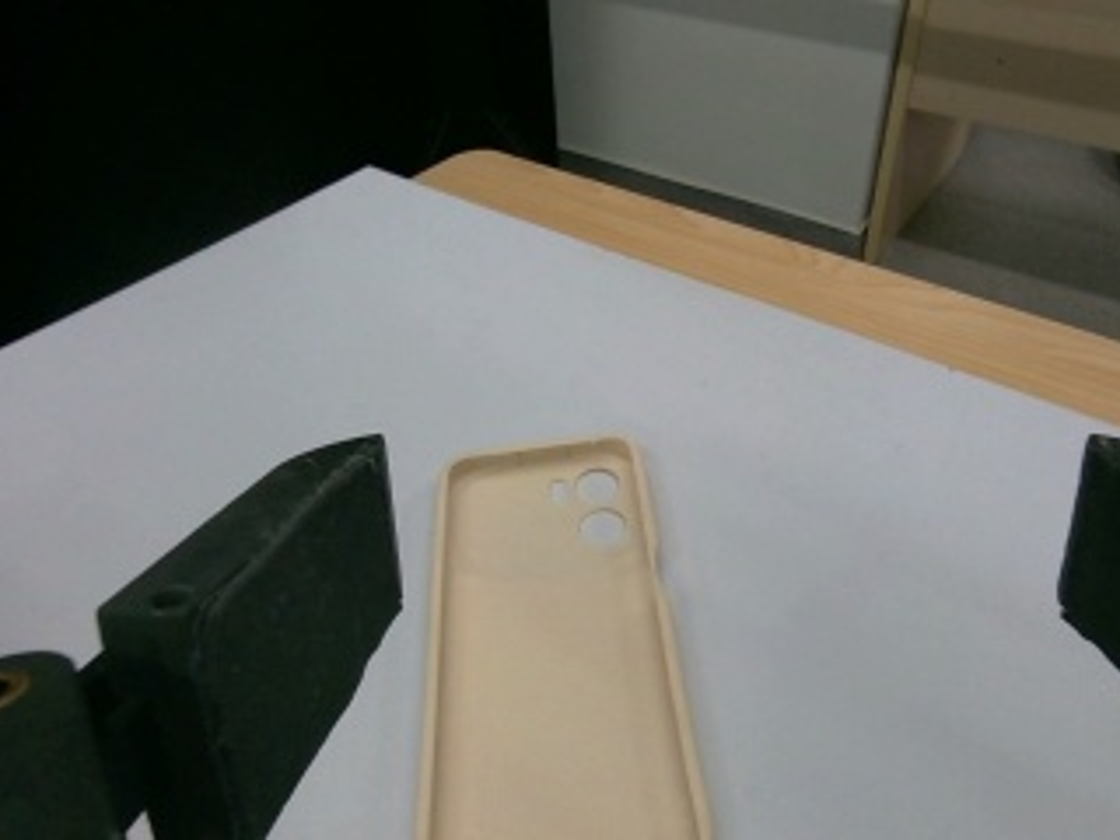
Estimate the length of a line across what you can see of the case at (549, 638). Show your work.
Real size ≈ 8.1 cm
Edges: (432, 638), (673, 638)
Size in the image = 673 - 432 = 241 px
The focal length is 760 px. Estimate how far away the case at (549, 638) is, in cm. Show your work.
Depth = focal length × real size / size in the image = 760 × 8.1 / 241 = 25.5 cm
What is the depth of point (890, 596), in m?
0.27
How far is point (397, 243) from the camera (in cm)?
45.1
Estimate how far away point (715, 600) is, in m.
0.27
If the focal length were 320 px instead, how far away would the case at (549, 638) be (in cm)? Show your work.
Depth = focal length × real size / size in the image = 320 × 8.1 / 241 = 10.8 cm
